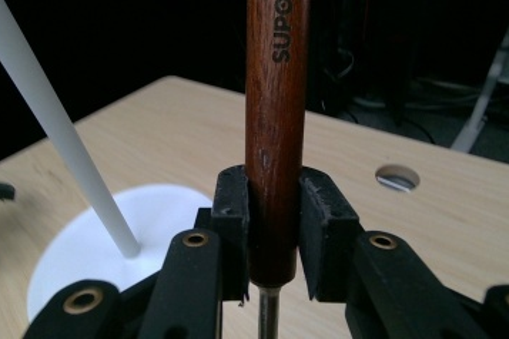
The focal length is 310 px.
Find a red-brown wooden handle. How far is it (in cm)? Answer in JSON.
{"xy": [277, 14], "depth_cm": 7.5}
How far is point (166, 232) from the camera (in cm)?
34.5
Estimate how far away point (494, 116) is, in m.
1.483
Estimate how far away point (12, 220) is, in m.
0.417
